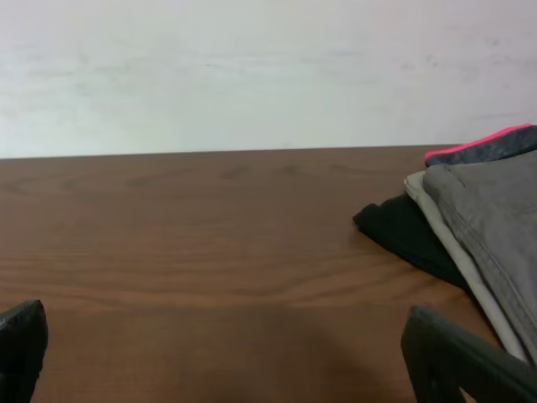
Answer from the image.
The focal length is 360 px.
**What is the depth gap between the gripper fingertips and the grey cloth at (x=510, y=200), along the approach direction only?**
About 288 mm.

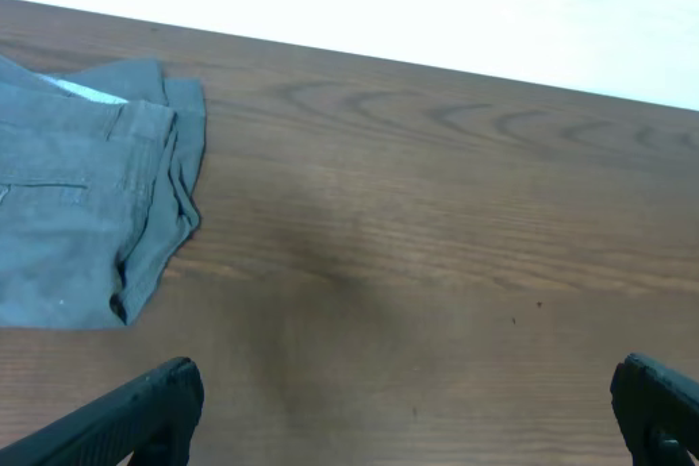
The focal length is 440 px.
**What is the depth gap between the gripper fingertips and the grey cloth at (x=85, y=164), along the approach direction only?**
About 308 mm.

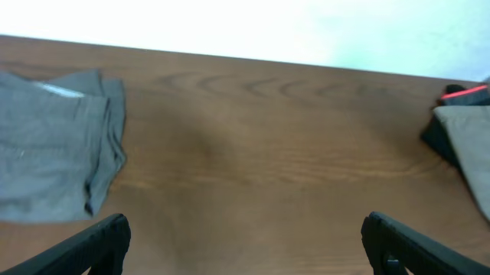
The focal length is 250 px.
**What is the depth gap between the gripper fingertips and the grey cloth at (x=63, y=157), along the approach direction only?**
About 285 mm.

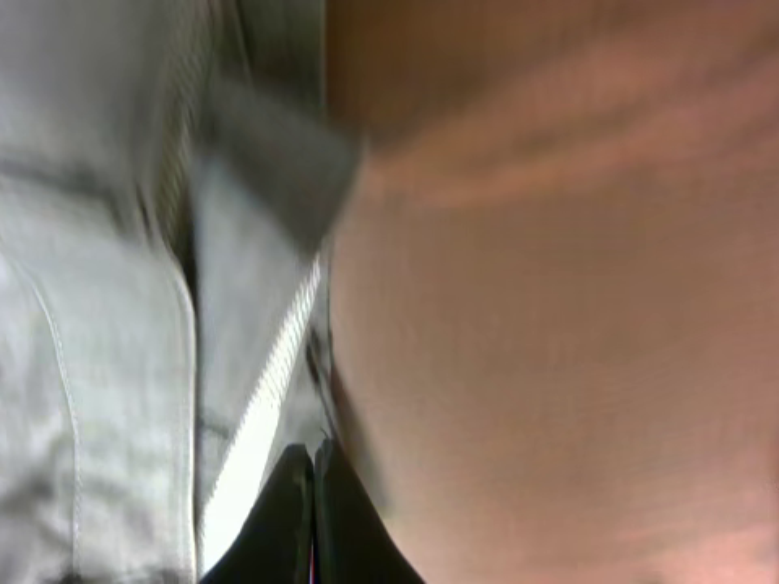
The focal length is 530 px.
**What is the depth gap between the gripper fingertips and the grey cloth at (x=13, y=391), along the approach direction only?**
About 70 mm.

